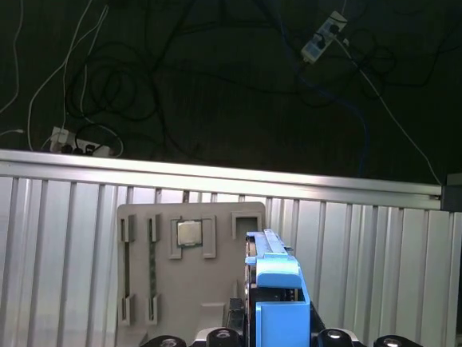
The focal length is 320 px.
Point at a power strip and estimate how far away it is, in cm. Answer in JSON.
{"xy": [316, 46], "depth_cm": 131.2}
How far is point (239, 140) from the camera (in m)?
1.298
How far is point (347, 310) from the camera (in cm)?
46.3
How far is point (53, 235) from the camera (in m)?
0.441
